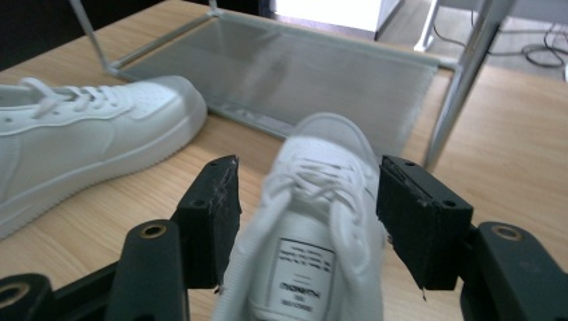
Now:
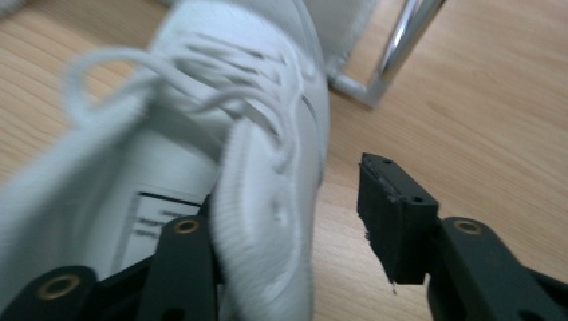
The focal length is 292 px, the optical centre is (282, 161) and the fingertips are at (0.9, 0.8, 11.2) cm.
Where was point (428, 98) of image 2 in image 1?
[466, 186]
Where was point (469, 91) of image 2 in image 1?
[503, 179]
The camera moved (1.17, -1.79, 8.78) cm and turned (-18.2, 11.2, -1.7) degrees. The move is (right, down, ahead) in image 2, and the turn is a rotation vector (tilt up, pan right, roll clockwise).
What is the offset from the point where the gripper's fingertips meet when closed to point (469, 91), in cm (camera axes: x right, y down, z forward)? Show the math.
Match in image 1: (503, 179)
Lens distortion: small
Corrected for the turn = (503, 179) rotated by (18.2, -11.2, 1.7) degrees = (429, 93)
Parallax in x = 429 - 469 = -40 px
Pixels from centre = 429 - 282 = 147 px
Depth = (focal length · move right - pixels from centre · move ahead) / parallax = (292 · 1.17 - 147 · 8.78) / (-40) = (341.64 - 1290.66) / (-40) = -949.02 / (-40) = 23.7 cm
Right of the camera = (x - centre x) · depth / focal length = (469 - 282) · 23.7 / 292 = 15.2 cm
Down from the camera = (y - centre y) · depth / focal length = (91 - 161) · 23.7 / 292 = -5.7 cm
Offset = (right, down, depth) - fingertips = (15.2, -5.7, 23.7) - (0.9, 0.8, 11.2) = (14.3, -6.5, 12.5) cm
Would the fingertips close on that exact spot? no
